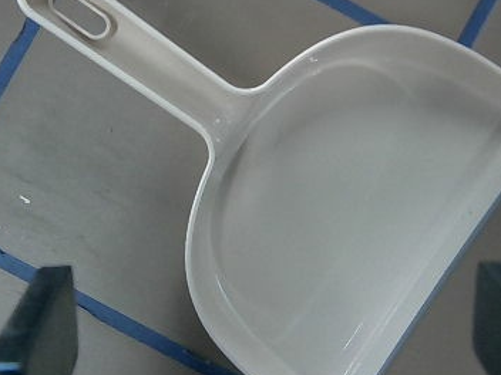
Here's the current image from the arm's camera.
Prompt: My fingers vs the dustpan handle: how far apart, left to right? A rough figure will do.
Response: 7 centimetres left.

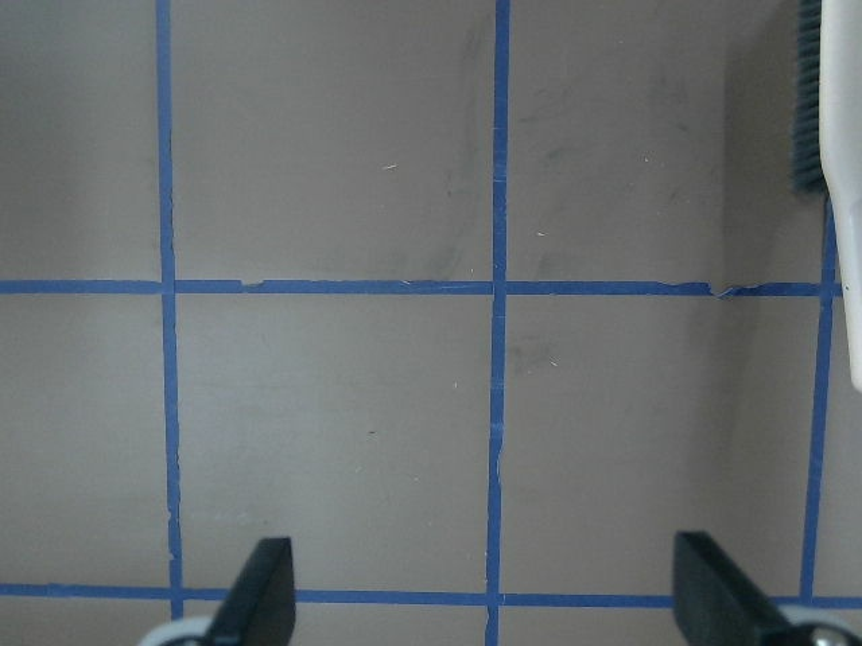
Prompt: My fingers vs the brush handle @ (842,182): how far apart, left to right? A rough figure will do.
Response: 24 centimetres right.

